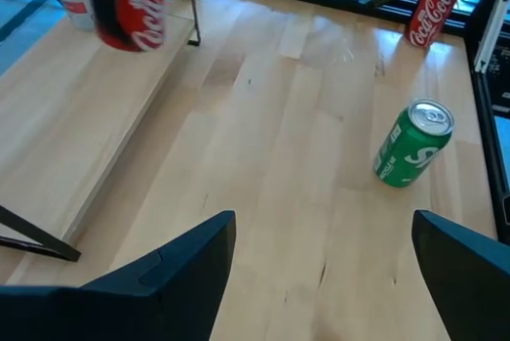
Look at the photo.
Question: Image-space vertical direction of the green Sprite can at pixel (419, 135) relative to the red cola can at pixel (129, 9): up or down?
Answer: down

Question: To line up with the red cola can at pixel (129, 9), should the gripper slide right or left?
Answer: left

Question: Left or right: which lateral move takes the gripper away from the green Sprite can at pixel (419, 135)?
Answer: left

